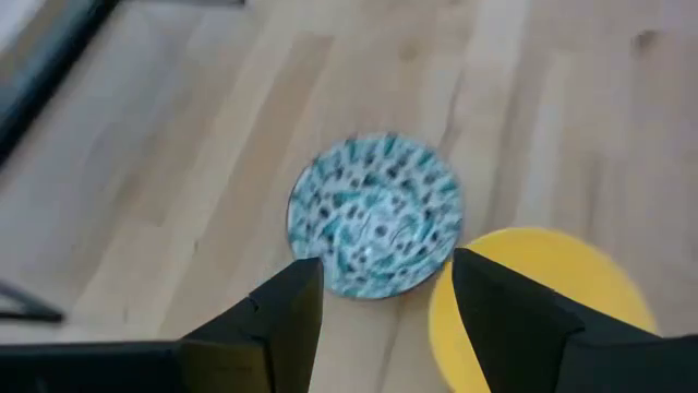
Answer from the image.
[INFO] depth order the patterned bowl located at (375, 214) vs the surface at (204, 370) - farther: the patterned bowl located at (375, 214)
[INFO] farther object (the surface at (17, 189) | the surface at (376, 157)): the surface at (17, 189)
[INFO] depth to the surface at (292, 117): 35.7 cm
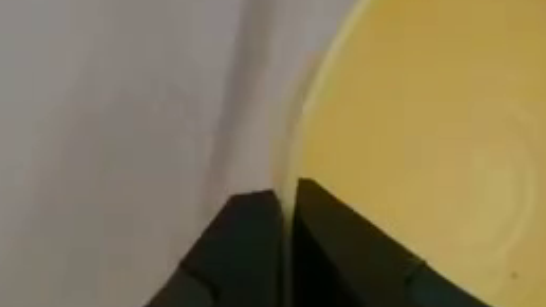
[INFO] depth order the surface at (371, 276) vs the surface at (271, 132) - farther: the surface at (271, 132)
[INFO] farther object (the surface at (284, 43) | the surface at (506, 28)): the surface at (284, 43)
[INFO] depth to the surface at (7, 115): 20.4 cm
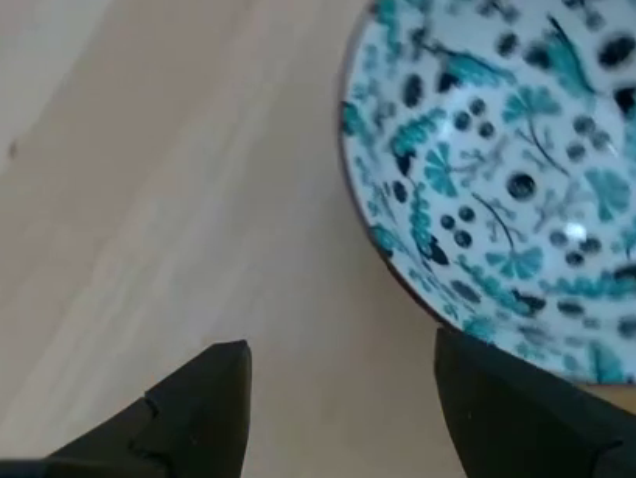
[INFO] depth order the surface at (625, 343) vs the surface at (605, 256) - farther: the surface at (605, 256)
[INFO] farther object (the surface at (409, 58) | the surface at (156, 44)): the surface at (156, 44)
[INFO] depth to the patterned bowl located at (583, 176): 16.5 cm
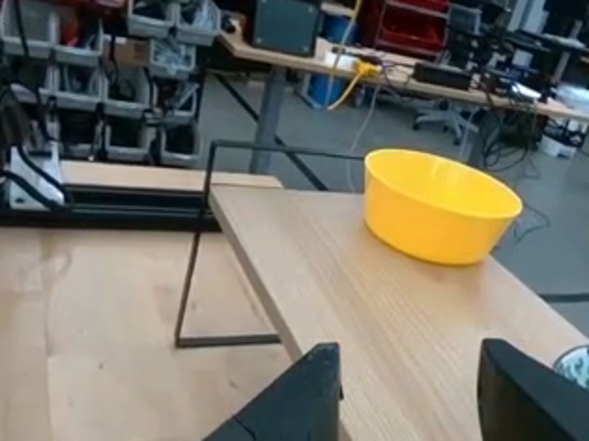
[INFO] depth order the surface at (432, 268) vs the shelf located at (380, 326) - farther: the surface at (432, 268)
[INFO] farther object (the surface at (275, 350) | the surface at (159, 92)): the surface at (159, 92)
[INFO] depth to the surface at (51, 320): 50.3 cm
